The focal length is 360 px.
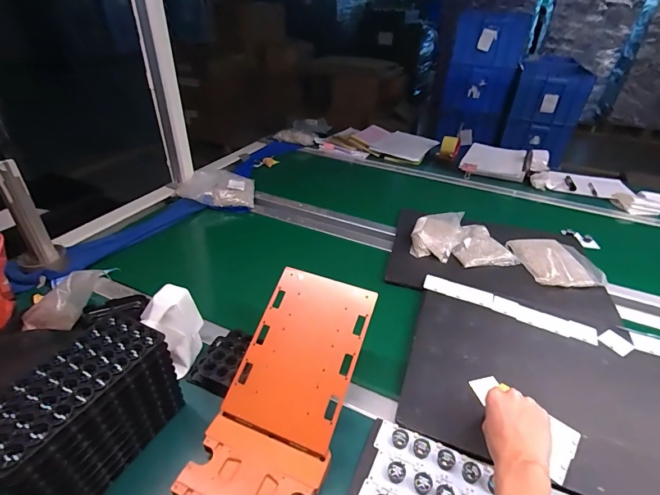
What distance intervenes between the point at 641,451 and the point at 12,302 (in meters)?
1.097

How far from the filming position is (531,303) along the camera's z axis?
2.463ft

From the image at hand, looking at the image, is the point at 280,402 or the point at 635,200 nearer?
the point at 280,402

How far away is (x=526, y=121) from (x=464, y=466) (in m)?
2.236

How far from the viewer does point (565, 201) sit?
3.950ft

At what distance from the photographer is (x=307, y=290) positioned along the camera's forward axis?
0.569 m

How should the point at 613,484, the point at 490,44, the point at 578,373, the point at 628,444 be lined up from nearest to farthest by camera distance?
1. the point at 613,484
2. the point at 628,444
3. the point at 578,373
4. the point at 490,44

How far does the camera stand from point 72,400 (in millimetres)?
393

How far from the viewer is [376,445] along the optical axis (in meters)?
0.511

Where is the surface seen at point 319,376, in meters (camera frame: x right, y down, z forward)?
(-0.015, 0.182, 0.503)

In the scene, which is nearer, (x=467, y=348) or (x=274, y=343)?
(x=274, y=343)

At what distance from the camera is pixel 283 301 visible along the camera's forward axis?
0.563 meters

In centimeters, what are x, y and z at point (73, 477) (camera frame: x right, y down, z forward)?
(-29.3, 26.2, 40.8)

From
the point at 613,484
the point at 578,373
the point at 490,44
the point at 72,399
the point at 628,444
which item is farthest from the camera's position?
the point at 490,44

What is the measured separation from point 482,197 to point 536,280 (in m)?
0.524

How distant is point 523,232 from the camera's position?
1.086 meters

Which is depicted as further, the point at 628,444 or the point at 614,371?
the point at 614,371

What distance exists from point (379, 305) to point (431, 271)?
16.6 cm

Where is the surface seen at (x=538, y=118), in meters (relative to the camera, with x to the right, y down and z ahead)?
(1.265, -0.781, 2.170)

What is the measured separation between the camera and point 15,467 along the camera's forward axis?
34.1 centimetres

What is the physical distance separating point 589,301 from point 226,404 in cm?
75.1

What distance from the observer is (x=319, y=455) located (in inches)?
18.31

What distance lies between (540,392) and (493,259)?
354 millimetres
